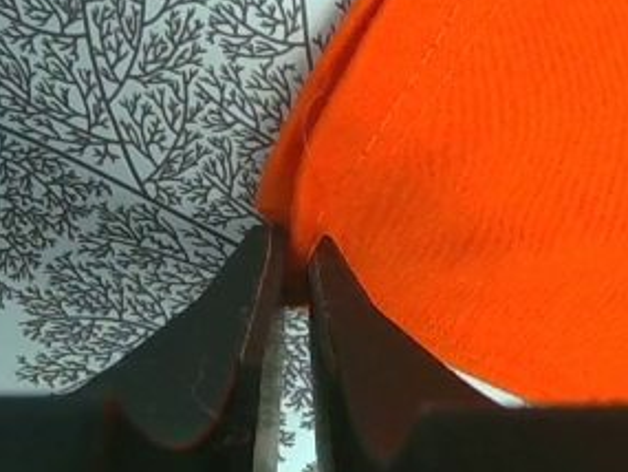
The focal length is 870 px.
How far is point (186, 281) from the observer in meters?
0.155

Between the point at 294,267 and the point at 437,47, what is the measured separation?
4.5cm

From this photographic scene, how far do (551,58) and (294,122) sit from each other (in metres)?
0.042

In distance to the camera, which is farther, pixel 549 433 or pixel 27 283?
pixel 27 283

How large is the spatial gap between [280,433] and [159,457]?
130 mm

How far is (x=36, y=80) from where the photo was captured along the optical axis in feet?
0.441

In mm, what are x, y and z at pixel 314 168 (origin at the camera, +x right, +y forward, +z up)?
(0, 142, 11)

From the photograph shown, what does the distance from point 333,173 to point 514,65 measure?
0.034m

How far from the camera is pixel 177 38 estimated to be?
0.132 m

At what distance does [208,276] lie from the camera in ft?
0.507

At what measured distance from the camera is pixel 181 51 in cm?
13.4

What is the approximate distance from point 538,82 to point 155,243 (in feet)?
0.229

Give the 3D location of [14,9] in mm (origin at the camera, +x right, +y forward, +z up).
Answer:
(-46, 129, 35)

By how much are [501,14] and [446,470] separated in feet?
0.342

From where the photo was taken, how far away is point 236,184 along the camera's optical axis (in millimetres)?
146

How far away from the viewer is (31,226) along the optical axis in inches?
5.80

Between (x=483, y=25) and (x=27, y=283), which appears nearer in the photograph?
(x=483, y=25)

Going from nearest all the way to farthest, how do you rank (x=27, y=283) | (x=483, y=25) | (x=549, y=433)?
(x=549, y=433), (x=483, y=25), (x=27, y=283)

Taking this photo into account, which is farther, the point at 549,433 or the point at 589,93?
the point at 589,93

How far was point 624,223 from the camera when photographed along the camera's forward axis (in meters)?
0.152

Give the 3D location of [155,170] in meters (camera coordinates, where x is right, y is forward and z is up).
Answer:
(-0.026, 0.144, 0.011)

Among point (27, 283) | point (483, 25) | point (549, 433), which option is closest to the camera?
point (549, 433)

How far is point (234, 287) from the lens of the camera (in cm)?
11.6
